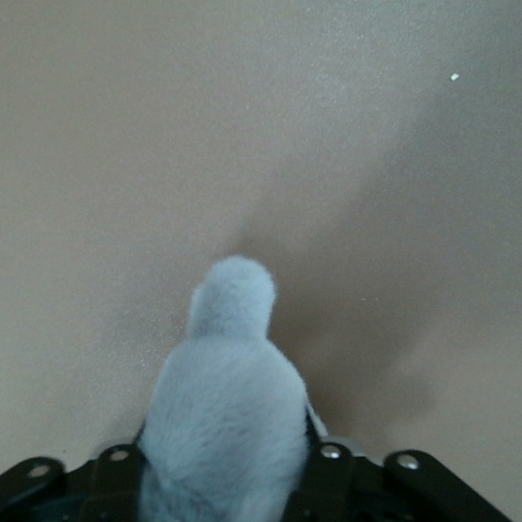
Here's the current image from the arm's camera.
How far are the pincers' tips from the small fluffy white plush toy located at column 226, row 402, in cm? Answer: 5.0 cm
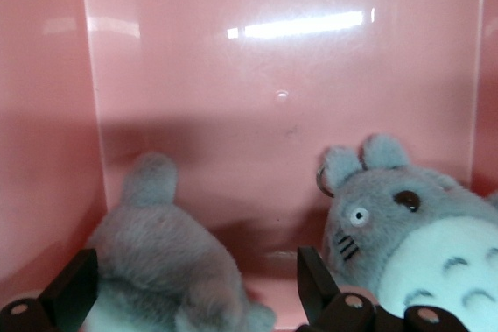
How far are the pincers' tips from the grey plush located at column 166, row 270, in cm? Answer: 2.4 cm
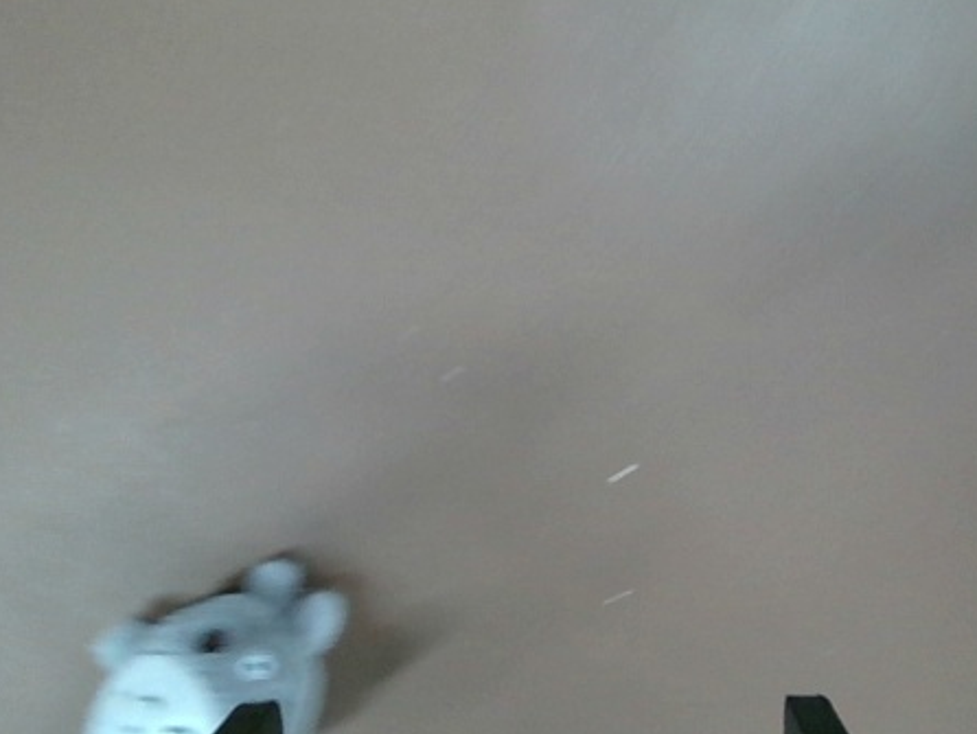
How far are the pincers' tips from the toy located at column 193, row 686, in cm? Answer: 23.9 cm
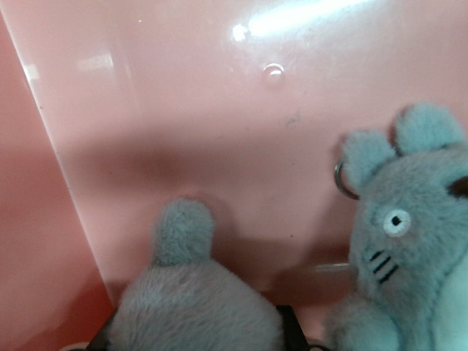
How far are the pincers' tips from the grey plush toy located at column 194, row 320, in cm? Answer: 5.7 cm
